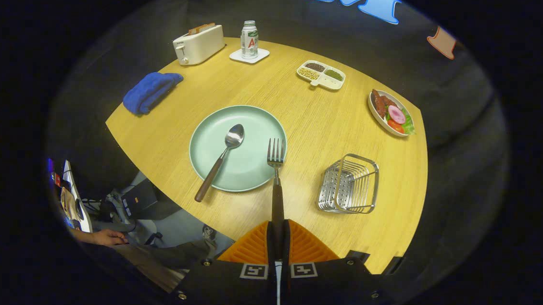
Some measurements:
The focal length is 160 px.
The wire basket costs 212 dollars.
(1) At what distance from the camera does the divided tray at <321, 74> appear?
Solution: 18.0 inches.
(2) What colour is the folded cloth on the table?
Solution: The folded cloth is blue.
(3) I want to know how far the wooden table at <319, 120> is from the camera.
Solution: 14.9 inches.
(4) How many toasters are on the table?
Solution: Just one.
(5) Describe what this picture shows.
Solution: A wide-angle view from above a gripper shows a wooden table set with dishes, cutlery, a toaster, a bottle, a cloth, a wire basket and a bowl of food.
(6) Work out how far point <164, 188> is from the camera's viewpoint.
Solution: 11.3 inches.
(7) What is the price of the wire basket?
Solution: The wire basket costs 212 dollars.
